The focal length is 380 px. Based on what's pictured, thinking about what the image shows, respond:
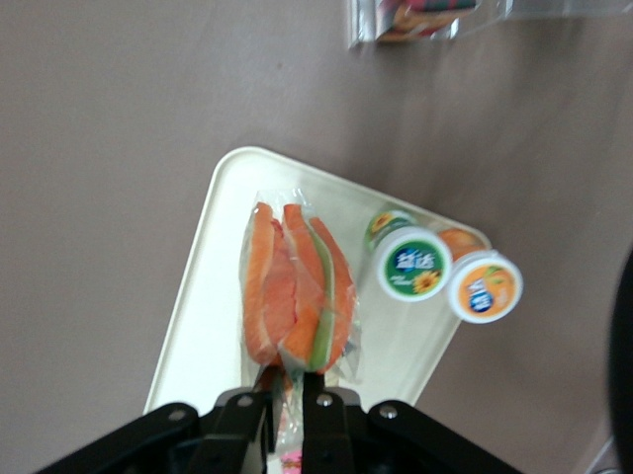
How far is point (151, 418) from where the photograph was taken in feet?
0.329

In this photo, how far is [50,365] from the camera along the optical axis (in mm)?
392

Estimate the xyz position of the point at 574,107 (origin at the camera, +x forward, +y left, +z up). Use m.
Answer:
(0.324, -0.218, 0.112)

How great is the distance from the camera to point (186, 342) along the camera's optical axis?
385mm

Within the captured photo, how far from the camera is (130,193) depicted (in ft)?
1.112

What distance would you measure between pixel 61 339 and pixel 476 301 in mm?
395

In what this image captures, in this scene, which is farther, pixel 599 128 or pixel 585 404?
pixel 585 404

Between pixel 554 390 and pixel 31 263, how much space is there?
0.554 meters

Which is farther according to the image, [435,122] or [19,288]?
[19,288]

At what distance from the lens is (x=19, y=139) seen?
0.323m

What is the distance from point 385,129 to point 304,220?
0.533 feet

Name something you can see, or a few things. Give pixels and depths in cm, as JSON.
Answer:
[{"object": "tray", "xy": [213, 297], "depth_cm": 37.0}]

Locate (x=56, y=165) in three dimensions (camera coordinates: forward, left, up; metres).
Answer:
(0.330, 0.231, 0.063)

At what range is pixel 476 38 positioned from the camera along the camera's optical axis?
305mm

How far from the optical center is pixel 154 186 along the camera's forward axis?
0.338 m

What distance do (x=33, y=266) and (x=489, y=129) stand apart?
1.435ft

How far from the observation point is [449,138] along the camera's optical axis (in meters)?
0.330

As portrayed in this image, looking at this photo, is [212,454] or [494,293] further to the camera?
[494,293]
